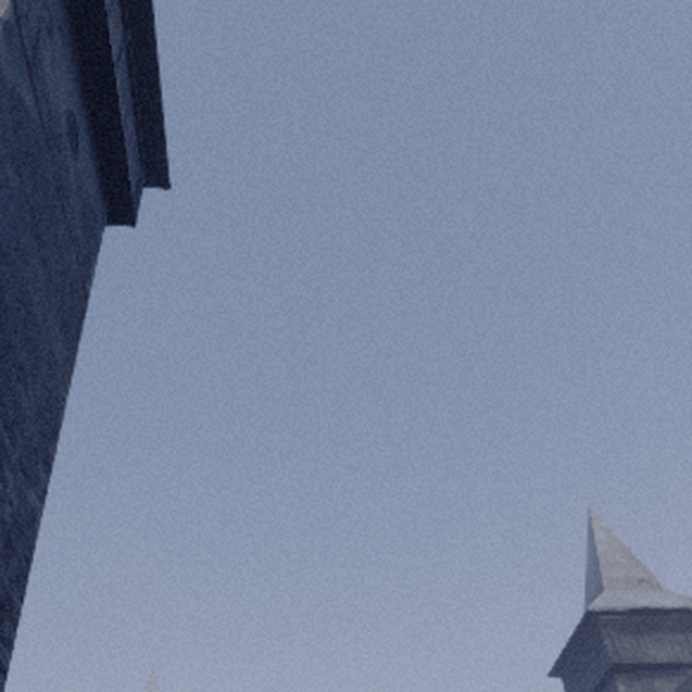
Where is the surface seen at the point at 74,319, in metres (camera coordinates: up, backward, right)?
(0.25, -7.98, -2.87)

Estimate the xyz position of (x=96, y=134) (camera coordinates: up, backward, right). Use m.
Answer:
(2.50, -9.22, -3.01)

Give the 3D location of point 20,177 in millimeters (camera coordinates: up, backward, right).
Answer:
(1381, -6351, -2720)

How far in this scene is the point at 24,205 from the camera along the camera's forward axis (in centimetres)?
645

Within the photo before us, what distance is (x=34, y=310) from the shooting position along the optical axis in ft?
21.6

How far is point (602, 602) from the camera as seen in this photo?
2262cm

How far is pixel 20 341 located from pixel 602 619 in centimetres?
2065

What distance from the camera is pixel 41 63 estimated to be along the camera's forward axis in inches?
280

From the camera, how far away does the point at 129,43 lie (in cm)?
988

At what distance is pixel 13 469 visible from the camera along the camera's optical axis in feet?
19.2

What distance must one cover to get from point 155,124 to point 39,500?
6152 millimetres

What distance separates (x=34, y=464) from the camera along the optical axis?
6407mm

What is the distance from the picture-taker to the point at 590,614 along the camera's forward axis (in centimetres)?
2220

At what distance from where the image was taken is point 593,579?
25243mm
